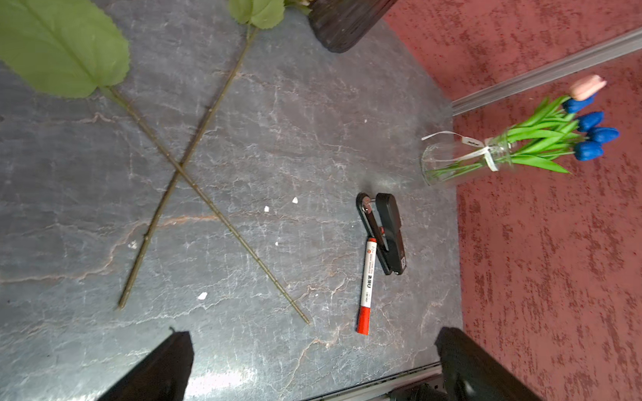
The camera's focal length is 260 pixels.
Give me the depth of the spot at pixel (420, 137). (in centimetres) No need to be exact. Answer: 67 centimeters
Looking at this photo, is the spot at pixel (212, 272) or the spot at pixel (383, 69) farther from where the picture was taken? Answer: the spot at pixel (383, 69)
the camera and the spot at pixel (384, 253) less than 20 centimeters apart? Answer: no
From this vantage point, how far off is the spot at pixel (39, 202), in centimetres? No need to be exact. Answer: 19 centimeters
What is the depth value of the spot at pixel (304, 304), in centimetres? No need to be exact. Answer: 35 centimeters
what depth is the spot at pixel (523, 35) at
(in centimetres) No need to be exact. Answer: 65 centimeters
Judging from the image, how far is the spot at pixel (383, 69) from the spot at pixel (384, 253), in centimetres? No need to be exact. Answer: 38 centimeters
